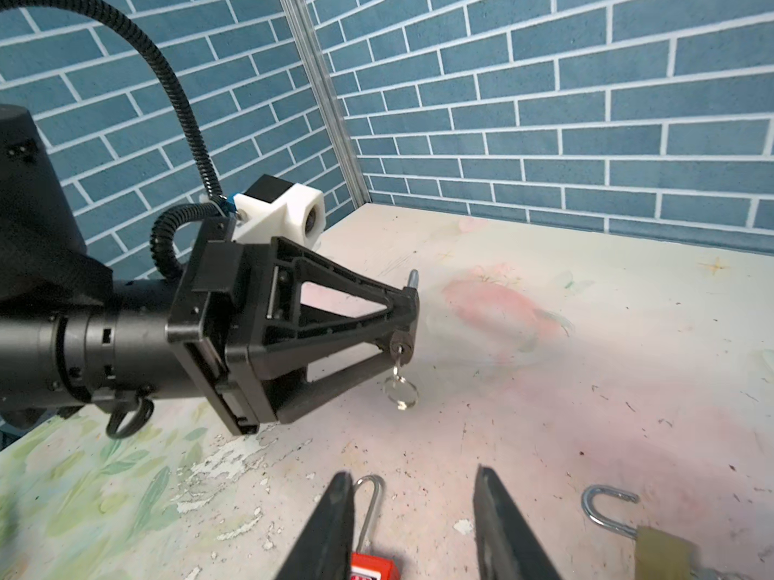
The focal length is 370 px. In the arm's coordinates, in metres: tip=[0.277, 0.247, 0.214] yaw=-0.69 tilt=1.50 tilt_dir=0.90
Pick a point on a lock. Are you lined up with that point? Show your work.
Lock: at (368, 567)
Going straight down, the gripper lands: below the image
Error right in the image: about -0.073 m
Error up in the image: about 0.065 m
Image right, in the arm's axes = (cos(yaw), sin(yaw)) = (cos(-0.69), sin(-0.69)) = (0.771, -0.637)
Image up, in the arm's axes = (-sin(yaw), cos(yaw)) = (0.637, 0.771)
Move = error right * image right + error up * image up = -0.073 * (0.771, -0.637) + 0.065 * (0.637, 0.771) = (-0.015, 0.097) m
New position = tip + move = (0.277, 0.247) + (-0.015, 0.097) = (0.262, 0.344) m
Distance to move = sqrt((-0.015)^2 + 0.097^2) = 0.098 m
Lined up (within 0.02 m)? 0.098 >= 0.02, so no
